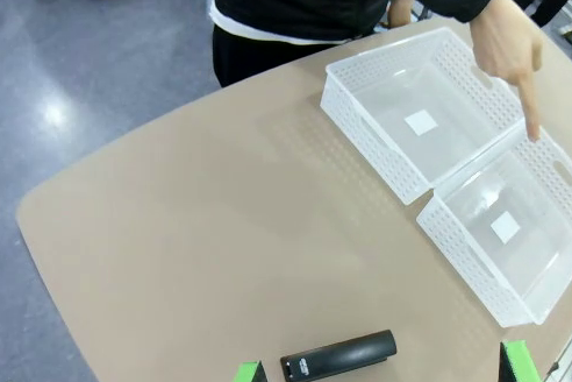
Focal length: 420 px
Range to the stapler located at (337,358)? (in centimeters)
41.6
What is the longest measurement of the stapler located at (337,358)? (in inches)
4.7
